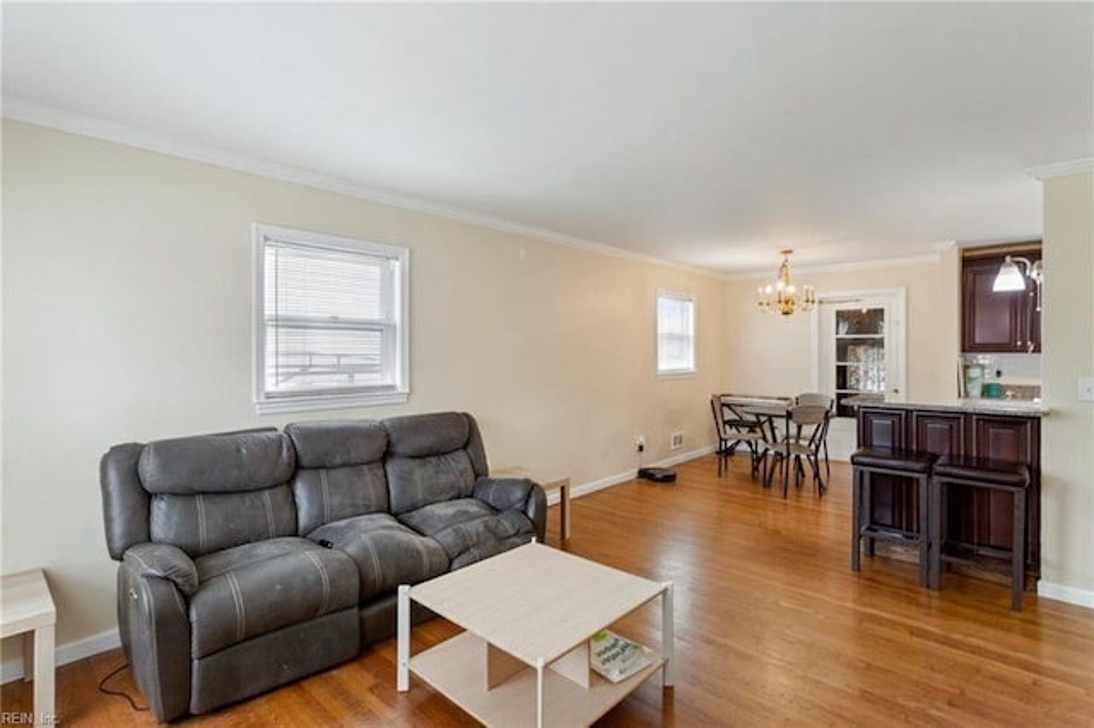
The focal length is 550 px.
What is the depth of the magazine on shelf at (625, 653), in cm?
220.1
